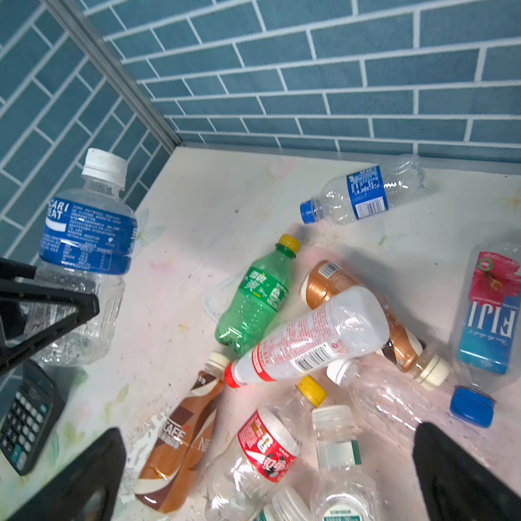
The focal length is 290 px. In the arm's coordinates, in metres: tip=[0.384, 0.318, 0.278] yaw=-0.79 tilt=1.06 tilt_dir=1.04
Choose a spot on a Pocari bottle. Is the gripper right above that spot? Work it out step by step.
Pocari bottle: pixel (87, 235)
Going straight down, the gripper lands at: (369, 455)
Gap right in the picture ≈ -0.134 m
Gap up in the picture ≈ 0.122 m
Picture right, in the arm's axes = (cos(yaw), sin(yaw)) = (cos(-0.79), sin(-0.79)) = (0.704, -0.710)
Picture up, in the arm's axes = (-sin(yaw), cos(yaw)) = (0.710, 0.704)
Move = gap right * picture right + gap up * picture up = -0.134 * (0.704, -0.710) + 0.122 * (0.710, 0.704) = (-0.008, 0.181) m
Target = tip + move = (0.384, 0.318) + (-0.008, 0.181) = (0.376, 0.499) m
Length of the move = sqrt((-0.008)^2 + 0.181^2) = 0.181 m
Lined up (within 0.02 m)? 0.181 >= 0.02, so no
